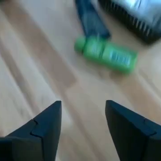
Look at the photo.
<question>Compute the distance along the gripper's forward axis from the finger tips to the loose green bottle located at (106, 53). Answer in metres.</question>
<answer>About 0.122 metres along the axis.</answer>
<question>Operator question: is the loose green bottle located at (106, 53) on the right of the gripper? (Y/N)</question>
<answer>Y</answer>
